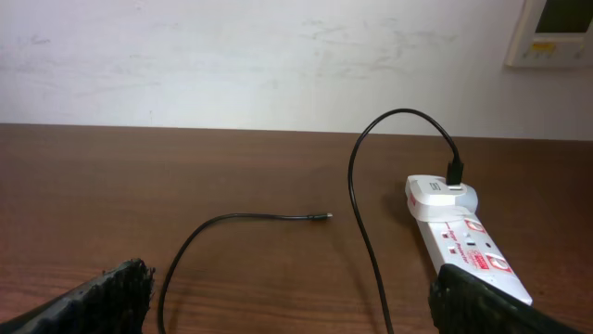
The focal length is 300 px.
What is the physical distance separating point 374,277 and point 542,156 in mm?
448

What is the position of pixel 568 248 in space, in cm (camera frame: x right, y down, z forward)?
(31.1, 9.3, 33.8)

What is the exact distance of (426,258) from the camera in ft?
1.064

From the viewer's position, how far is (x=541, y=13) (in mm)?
488

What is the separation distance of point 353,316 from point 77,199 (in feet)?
1.302

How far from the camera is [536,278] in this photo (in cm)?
30.1

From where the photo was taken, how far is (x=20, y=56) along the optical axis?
0.590 metres

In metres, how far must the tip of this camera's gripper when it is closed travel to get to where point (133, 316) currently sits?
0.048

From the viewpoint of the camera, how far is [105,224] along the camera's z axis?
1.215ft

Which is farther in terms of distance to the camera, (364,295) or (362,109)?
(362,109)

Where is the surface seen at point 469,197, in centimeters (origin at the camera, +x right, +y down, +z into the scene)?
(19.5, 3.5, 33.2)

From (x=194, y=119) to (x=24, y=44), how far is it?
345 millimetres

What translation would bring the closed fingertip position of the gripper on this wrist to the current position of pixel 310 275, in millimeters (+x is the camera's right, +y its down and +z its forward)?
(17, 76, 210)

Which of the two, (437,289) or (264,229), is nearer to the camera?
(437,289)

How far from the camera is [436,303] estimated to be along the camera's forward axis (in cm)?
9.5

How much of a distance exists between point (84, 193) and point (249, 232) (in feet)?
0.861

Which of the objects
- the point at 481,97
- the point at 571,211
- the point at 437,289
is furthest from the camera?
the point at 481,97

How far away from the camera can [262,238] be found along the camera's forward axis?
35.0 cm

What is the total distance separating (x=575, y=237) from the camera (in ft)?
1.163

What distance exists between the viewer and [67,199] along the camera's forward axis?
417 mm

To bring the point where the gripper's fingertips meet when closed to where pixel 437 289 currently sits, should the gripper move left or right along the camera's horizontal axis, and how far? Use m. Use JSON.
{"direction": "right", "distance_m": 0.046}

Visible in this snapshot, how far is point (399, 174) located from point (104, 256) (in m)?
0.413

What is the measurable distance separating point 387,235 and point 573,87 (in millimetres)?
499

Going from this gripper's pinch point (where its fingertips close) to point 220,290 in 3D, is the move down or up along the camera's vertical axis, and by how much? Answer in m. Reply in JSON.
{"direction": "down", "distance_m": 0.085}

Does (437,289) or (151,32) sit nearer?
(437,289)

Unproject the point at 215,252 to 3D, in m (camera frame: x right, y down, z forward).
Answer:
(-0.086, 0.096, 0.331)

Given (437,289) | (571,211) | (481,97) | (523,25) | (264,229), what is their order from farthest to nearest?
(481,97) > (523,25) > (571,211) > (264,229) > (437,289)
